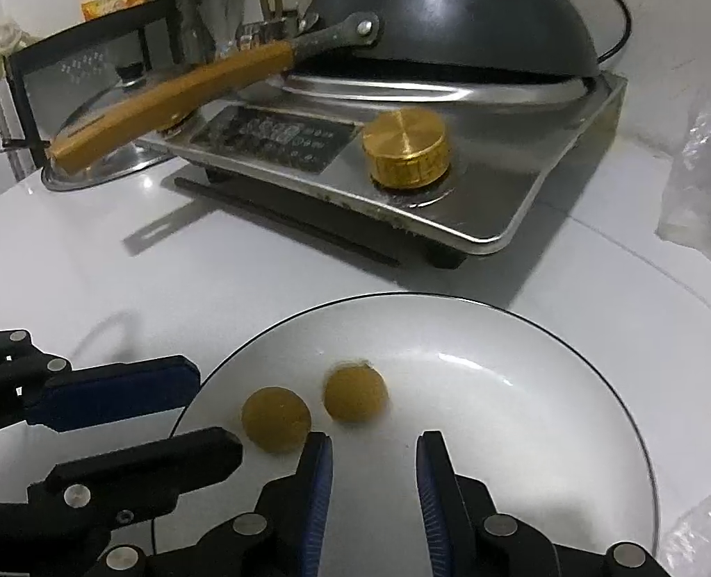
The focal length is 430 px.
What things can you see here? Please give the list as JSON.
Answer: ["plate", "two round brownish-yellow items", "gripper fingers", "cooker", "knob", "wok with wooden handle", "glass lid", "clear plastic"]
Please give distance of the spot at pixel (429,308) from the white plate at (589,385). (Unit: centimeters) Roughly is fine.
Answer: ~8 cm.
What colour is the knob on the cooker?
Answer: Gold
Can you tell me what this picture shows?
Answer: Robot gripper fingers reach over a white plate holding two round brownish-yellow items, with a dark wok on a metal cooker behind it on a white surface.
